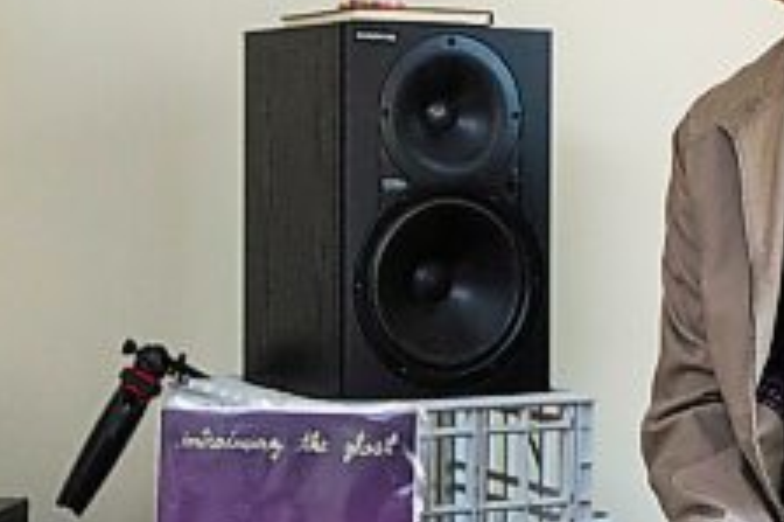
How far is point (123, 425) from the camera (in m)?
2.236
